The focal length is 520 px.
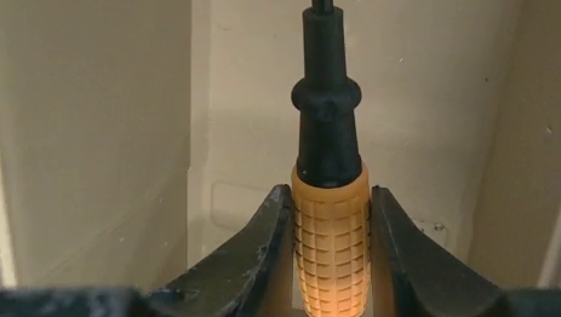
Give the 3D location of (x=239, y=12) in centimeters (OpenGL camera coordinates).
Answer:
(-2.4, 8.8, -31.6)

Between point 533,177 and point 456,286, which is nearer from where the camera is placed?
point 456,286

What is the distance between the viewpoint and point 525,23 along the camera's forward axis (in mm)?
254

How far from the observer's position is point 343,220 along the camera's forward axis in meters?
0.133

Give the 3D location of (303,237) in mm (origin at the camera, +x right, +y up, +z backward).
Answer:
(6, -21, -139)

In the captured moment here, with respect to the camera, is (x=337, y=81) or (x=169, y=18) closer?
(x=337, y=81)

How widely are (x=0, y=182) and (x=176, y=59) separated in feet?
0.437

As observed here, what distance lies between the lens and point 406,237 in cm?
10.3

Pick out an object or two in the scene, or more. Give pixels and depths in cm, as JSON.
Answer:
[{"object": "screwdriver", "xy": [330, 252], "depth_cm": 13.8}]

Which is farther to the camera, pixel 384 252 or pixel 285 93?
pixel 285 93

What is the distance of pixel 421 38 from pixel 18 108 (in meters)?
0.203

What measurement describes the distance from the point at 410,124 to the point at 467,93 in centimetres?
3.9

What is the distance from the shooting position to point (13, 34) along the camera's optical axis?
197 millimetres

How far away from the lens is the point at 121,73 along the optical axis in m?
0.265

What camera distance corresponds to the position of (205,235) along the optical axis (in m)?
0.389

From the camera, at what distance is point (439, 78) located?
297mm

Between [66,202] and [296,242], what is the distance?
5.72 inches

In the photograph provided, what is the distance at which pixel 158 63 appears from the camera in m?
0.296
